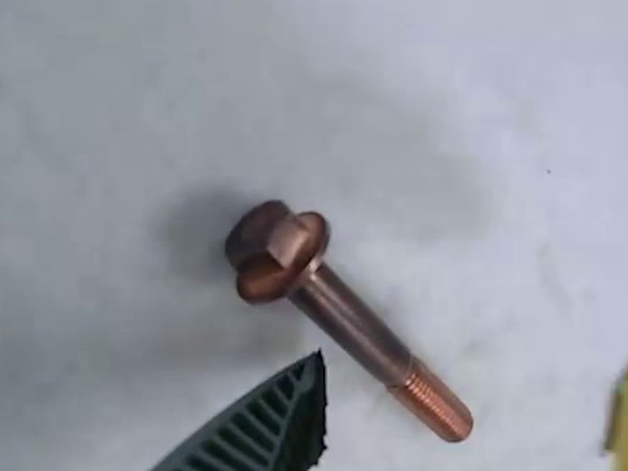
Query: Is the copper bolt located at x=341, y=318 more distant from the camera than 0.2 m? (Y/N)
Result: N
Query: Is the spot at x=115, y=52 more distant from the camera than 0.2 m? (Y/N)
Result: N
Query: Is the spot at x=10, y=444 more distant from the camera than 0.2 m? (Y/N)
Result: N
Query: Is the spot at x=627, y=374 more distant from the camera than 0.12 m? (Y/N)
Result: Y
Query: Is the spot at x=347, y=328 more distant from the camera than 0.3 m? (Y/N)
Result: N
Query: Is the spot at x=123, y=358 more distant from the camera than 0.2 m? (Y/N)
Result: N
